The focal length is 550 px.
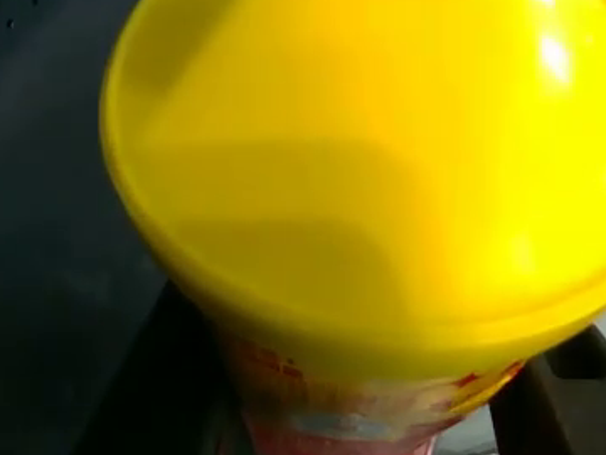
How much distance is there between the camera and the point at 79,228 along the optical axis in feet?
0.951

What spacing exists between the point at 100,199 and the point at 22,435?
0.394 feet

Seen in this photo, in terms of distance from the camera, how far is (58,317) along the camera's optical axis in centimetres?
26.6

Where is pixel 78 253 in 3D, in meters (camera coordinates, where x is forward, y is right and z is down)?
(0.283, -0.113, 0.013)

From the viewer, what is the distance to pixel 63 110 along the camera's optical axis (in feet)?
1.079

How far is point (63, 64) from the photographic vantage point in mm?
348

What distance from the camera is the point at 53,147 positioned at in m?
0.315

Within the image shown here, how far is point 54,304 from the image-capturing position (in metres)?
0.269

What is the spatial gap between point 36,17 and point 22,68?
0.043 m

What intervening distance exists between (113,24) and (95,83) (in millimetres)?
54

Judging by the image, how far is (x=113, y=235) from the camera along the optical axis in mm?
288

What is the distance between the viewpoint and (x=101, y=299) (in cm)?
27.2

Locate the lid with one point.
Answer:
(398, 157)

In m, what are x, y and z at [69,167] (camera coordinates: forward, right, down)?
(0.308, -0.128, -0.033)
